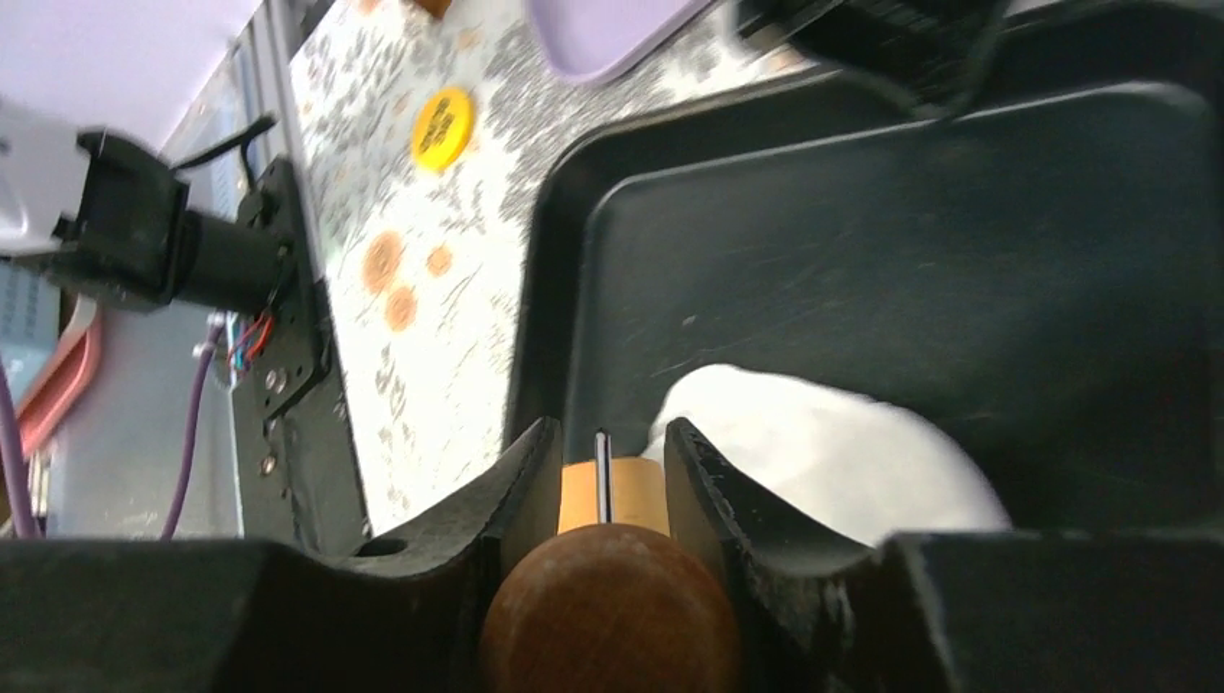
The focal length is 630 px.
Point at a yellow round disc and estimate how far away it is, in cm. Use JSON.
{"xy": [448, 114], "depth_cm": 36.3}
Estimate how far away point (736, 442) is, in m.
0.222
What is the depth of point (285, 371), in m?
0.404
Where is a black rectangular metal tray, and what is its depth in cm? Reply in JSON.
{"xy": [957, 267], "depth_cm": 19.6}
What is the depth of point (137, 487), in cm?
52.9
